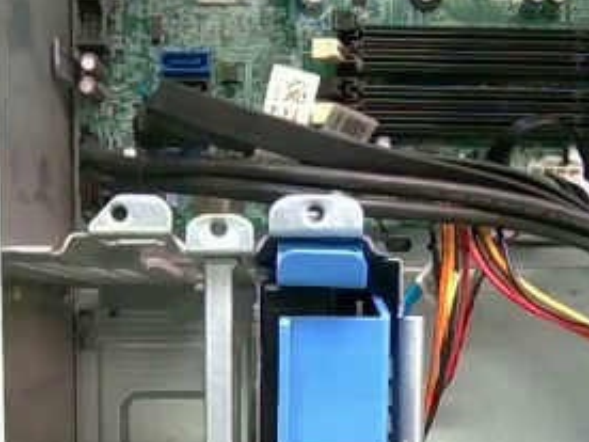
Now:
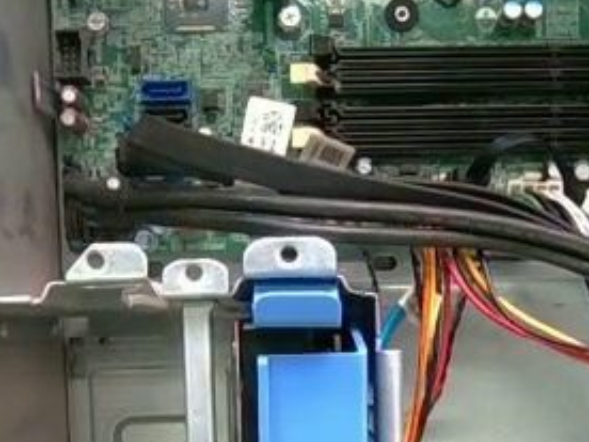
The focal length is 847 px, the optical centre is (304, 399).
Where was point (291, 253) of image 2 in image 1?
[317, 211]
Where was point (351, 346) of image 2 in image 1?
[373, 312]
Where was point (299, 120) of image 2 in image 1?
[320, 96]
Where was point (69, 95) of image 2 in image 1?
[88, 62]
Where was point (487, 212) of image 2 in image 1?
[509, 190]
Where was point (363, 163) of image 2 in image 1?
[383, 141]
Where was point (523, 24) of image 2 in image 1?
[548, 7]
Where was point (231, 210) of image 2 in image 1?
[250, 179]
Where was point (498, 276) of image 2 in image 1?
[516, 259]
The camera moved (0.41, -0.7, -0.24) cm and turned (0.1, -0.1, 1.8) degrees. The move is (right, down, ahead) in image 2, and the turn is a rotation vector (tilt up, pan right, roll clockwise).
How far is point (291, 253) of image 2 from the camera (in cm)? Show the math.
Same point in image 1: (317, 211)
Lens distortion: small
With the camera's turn undone = (317, 211) rotated by (-0.1, 0.1, -1.8) degrees = (313, 212)
Parallax in y = 212 - 253 = -41 px
Pixels from centre = 212 - 399 = -187 px
Depth = (focal length * move down - pixels from centre * move ahead) / parallax = (847 * (-0.7) - (-187) * (-0.24)) / (-41) = (-592.9 - 44.88) / (-41) = -637.78 / (-41) = 15.6 cm
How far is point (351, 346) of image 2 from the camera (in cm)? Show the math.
Same point in image 1: (373, 312)
Lens distortion: small
With the camera's turn undone = (373, 312) rotated by (-0.1, 0.1, -1.8) degrees = (372, 311)
Parallax in y = 311 - 346 = -35 px
Pixels from centre = 311 - 399 = -88 px
Depth = (focal length * move down - pixels from centre * move ahead) / parallax = (847 * (-0.7) - (-88) * (-0.24)) / (-35) = (-592.9 - 21.12) / (-35) = -614.02 / (-35) = 17.5 cm
